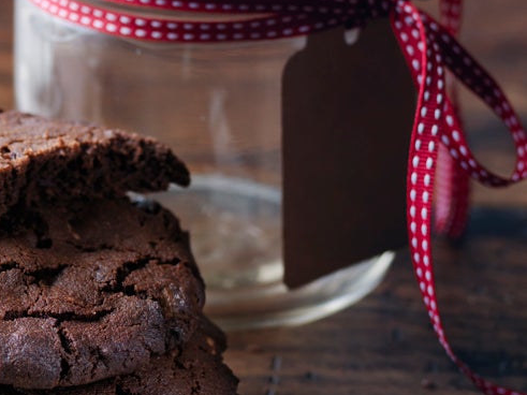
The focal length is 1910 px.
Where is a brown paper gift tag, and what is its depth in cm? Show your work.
Position in the image: (345, 150)
Edge pixels: (327, 273), (364, 26)
Apparent size = √((364 - 327)² + (273 - 26)²) = 250 px
Physical size ≈ 5.9 cm
Depth = focal length × physical size / apparent size = 1910 × 5.9 / 250 = 45.1 cm
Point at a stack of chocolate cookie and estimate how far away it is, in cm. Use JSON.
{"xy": [23, 331], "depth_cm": 37.6}
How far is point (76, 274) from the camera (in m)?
0.393
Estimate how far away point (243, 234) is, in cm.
48.6
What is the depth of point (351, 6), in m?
0.434
